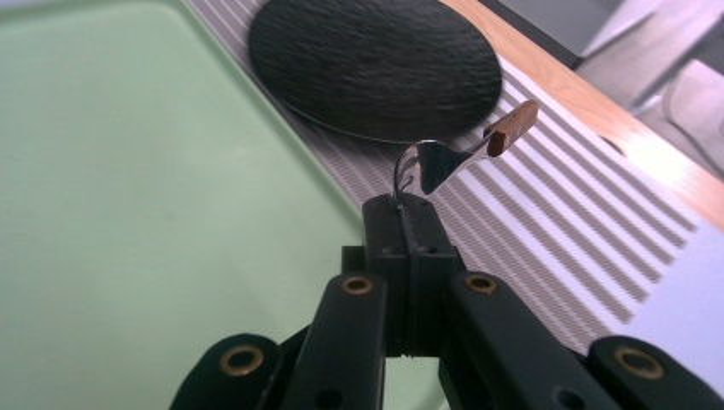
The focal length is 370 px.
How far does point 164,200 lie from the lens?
21.5 cm

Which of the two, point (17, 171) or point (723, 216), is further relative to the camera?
point (723, 216)

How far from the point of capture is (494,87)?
29.8cm

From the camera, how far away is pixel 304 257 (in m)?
0.21

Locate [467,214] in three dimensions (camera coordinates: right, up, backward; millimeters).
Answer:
(71, -7, -250)

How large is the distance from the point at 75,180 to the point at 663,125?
2274 mm

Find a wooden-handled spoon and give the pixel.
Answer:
(444,158)

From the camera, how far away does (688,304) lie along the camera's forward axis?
0.796 ft

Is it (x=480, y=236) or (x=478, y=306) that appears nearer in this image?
(x=478, y=306)

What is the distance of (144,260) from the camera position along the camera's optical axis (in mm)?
195

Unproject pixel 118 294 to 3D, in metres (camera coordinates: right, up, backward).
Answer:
(-0.121, -0.045, -0.184)

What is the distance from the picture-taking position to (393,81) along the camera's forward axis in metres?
0.30

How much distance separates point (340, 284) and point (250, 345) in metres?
0.02

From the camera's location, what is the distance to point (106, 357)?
16.8 cm

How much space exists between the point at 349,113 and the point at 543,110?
0.598ft

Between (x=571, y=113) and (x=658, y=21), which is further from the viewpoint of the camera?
(x=658, y=21)

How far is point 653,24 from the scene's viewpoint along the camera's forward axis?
2093 millimetres

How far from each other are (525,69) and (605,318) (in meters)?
0.24
